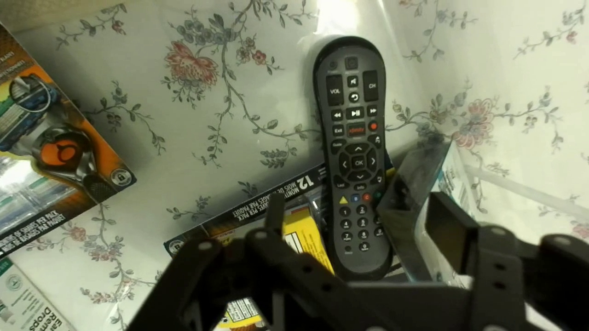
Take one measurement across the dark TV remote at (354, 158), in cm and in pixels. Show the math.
Real size ≈ 4.4 cm
Edges: (325, 159), (384, 157)
Size in pixels = √((384 − 325)² + (159 − 157)²) = 59 px
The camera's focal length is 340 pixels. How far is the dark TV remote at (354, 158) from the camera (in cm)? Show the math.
Depth = focal length × real size / size in pixels = 340 × 4.4 / 59 = 25.4 cm
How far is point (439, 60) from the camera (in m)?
0.263
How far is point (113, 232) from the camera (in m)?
0.295
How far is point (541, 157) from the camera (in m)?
0.302
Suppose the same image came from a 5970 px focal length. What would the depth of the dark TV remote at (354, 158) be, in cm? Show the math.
Depth = focal length × real size / size in pixels = 5970 × 4.4 / 59 = 445.2 cm
